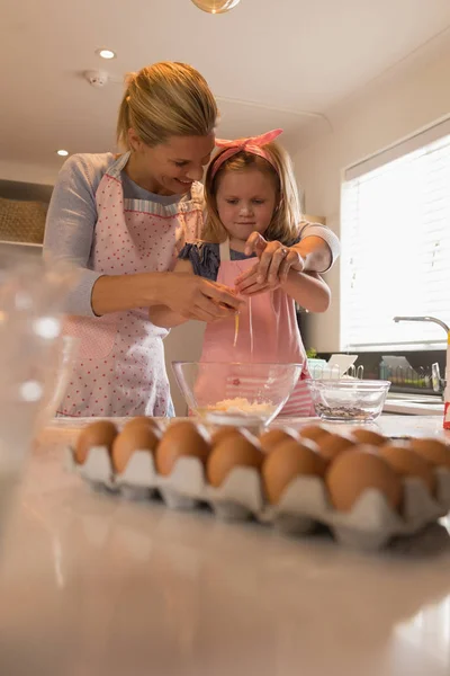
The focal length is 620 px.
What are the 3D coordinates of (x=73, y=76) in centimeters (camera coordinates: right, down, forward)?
(-75, -129, 308)

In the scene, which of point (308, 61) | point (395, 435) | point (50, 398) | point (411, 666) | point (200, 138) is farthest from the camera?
point (308, 61)

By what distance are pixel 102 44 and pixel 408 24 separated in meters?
1.32

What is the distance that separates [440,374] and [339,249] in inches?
62.1

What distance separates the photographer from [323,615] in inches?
9.6

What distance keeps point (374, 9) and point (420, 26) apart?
238 millimetres

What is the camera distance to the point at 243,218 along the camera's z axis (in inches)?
56.2

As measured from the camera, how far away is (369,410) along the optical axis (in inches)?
39.2

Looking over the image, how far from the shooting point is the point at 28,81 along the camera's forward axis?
10.4 ft

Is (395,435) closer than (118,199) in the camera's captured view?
Yes

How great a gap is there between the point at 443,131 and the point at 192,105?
1912 millimetres

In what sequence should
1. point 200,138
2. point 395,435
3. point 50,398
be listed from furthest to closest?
point 200,138, point 395,435, point 50,398

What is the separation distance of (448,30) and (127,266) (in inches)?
77.4

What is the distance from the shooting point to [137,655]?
0.68 ft

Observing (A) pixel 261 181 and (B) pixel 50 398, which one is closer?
(B) pixel 50 398

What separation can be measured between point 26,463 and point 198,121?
116 centimetres

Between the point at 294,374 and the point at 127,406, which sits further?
the point at 127,406

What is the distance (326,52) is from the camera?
2805 mm

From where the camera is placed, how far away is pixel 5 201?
3975 millimetres

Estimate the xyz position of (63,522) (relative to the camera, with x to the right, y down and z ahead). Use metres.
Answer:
(-0.10, 0.11, 0.38)

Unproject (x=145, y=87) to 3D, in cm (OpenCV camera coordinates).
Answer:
(-16, -52, 129)

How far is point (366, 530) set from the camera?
0.31 meters

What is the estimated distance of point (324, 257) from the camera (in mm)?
1413
